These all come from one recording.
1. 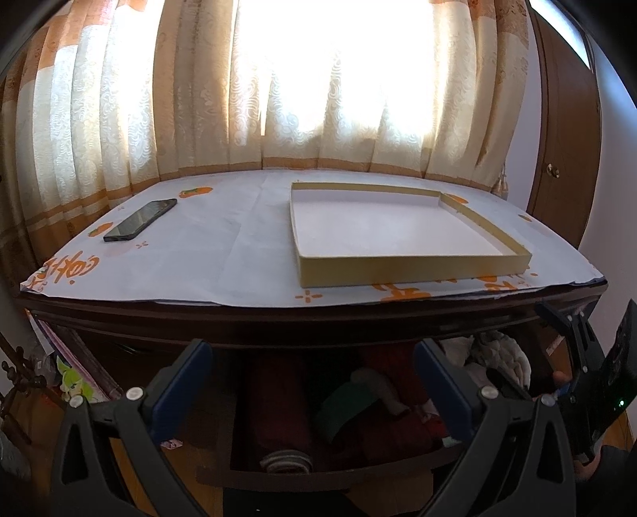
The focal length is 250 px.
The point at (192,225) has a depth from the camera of 30.7 centimetres.
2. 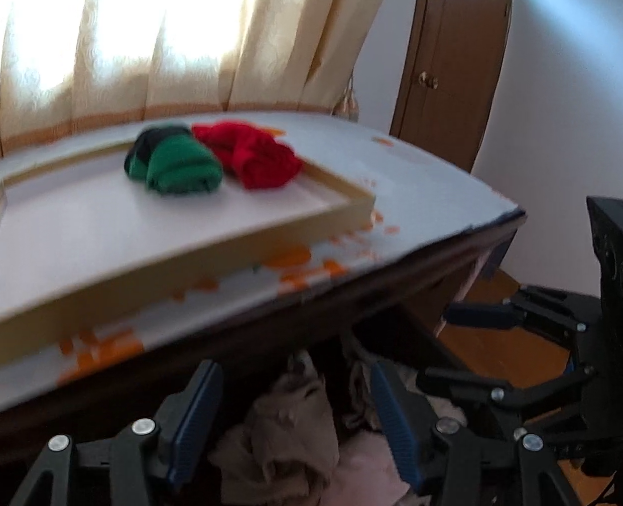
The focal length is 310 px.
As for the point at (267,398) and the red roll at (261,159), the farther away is the red roll at (261,159).
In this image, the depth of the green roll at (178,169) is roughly 23.2 centimetres.
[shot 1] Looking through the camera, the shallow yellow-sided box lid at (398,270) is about 20.3 centimetres away.
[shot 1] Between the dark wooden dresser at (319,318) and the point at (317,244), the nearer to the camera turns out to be the dark wooden dresser at (319,318).
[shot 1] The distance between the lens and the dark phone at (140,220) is 32.1 centimetres.
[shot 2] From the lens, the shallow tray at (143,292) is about 13.7 centimetres away.
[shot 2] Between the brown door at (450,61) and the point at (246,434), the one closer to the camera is the point at (246,434).
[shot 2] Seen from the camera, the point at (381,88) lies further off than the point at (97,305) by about 77.3 centimetres.
